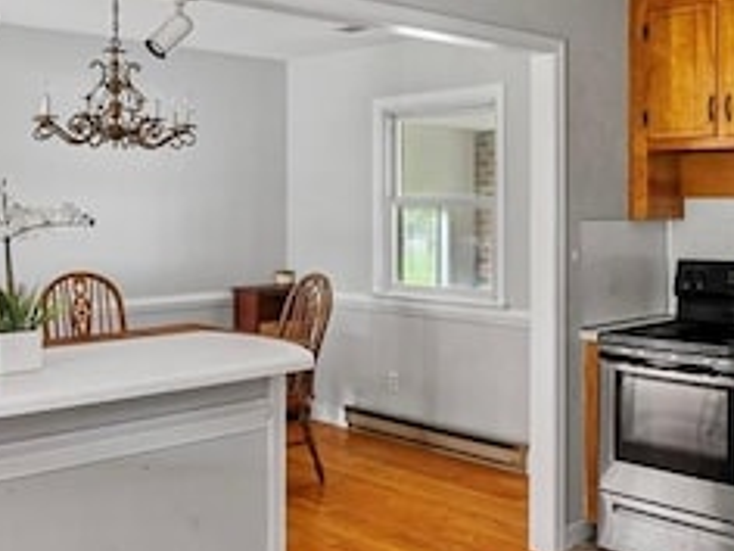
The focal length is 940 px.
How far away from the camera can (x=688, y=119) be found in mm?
3959

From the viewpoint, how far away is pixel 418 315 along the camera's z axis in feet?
19.8

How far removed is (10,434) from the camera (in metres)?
2.72

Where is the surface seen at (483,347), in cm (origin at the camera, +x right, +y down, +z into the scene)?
(71, 42, 561)

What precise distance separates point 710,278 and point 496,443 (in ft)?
6.20

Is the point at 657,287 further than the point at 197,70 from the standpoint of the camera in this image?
No

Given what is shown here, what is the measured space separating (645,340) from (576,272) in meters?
0.46

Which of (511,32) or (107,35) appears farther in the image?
(107,35)

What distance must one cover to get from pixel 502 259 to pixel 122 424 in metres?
3.03

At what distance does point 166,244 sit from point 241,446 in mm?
3862

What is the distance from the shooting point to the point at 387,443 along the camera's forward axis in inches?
242

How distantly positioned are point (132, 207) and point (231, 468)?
3.84 metres

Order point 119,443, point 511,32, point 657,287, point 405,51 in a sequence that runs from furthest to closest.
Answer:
point 405,51
point 657,287
point 511,32
point 119,443

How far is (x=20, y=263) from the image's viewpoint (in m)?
6.19

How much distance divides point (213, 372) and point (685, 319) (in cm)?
234

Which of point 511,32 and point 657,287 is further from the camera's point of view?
point 657,287

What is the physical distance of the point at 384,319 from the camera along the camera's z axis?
249 inches

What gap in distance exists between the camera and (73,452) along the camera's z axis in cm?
281

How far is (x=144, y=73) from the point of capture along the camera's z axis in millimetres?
6601

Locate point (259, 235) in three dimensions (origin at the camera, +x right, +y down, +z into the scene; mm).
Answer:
(-724, -311, 7182)

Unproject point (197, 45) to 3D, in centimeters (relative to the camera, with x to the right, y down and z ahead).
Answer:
(-107, -154, 656)

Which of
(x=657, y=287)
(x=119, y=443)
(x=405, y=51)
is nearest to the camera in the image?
(x=119, y=443)

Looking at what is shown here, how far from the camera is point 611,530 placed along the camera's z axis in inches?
155
